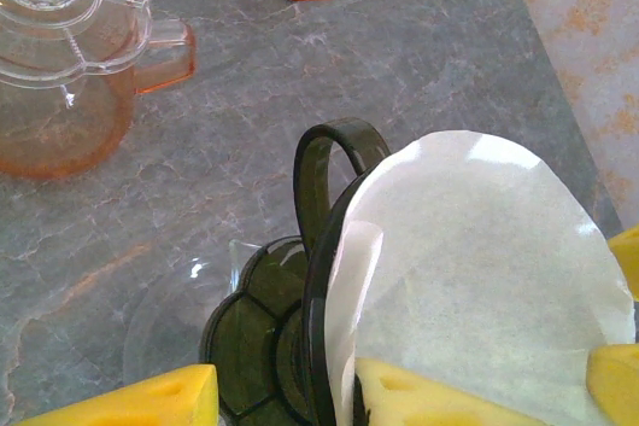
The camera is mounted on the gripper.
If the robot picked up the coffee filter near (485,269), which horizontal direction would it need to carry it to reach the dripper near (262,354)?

Left

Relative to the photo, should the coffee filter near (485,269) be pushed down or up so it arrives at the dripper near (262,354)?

Down

